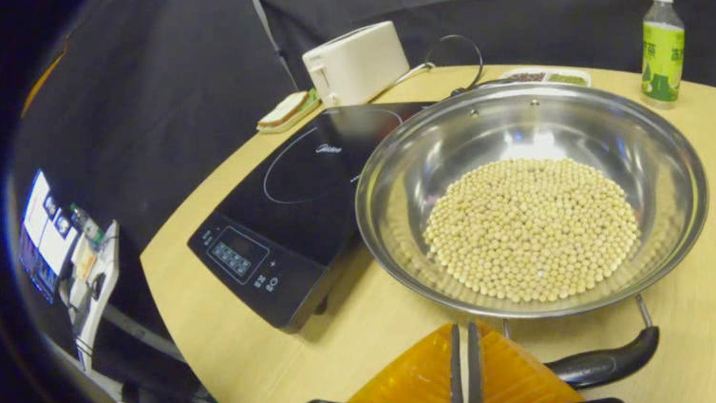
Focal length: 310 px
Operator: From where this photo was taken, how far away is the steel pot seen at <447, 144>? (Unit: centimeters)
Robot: Around 29.8 centimeters.
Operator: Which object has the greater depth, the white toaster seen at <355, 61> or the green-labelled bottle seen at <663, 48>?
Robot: The white toaster is more distant.
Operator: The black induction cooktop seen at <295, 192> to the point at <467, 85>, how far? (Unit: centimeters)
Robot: I get 40.7 centimeters.
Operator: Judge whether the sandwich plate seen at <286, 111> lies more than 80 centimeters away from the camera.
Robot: No
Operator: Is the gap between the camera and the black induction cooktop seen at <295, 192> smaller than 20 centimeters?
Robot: No
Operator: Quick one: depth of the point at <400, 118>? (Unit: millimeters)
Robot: Roughly 377 millimeters from the viewpoint.
